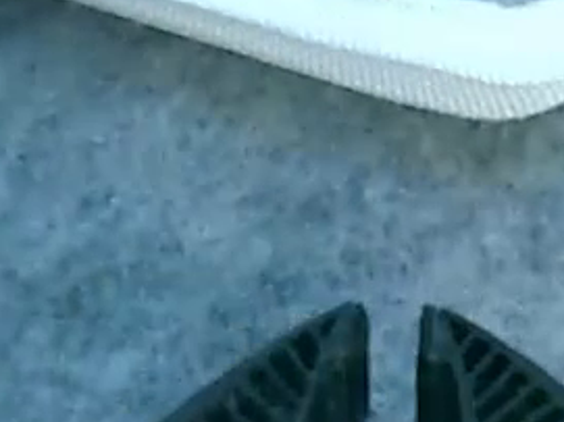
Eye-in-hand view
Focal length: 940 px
| estimated depth of the point at (23, 192) | 0.188m |
| distance between the point at (560, 238) and the point at (467, 294) | 0.020m |
| sensor-to-point at (560, 238) distance | 0.164m |
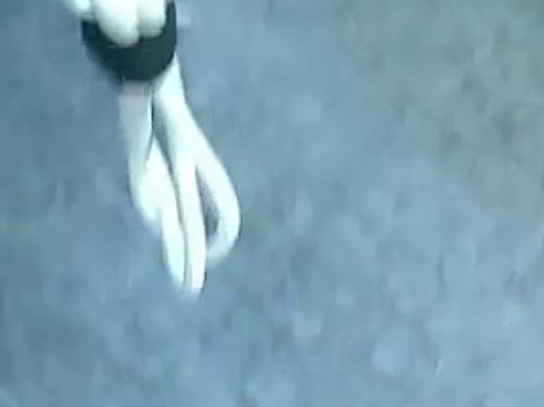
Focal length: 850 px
| estimated depth of the point at (114, 159) | 0.318m |
| distance between the point at (114, 159) and the point at (279, 290) | 0.078m |
| sensor-to-point at (355, 222) distance | 0.322m |
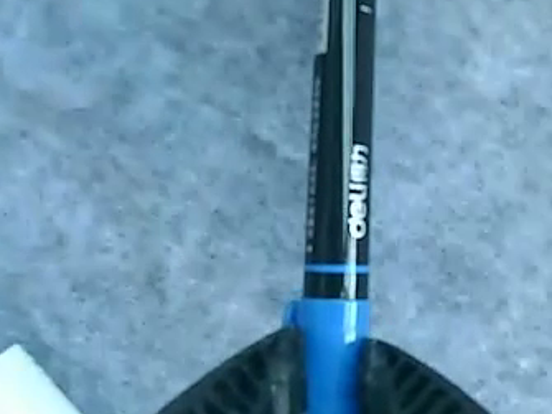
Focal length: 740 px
| estimated depth of the point at (10, 279) | 0.163m |
| distance between the blue pen at (341, 180) and the point at (391, 380) | 0.034m |
| sensor-to-blue pen at (341, 180) distance | 0.124m |
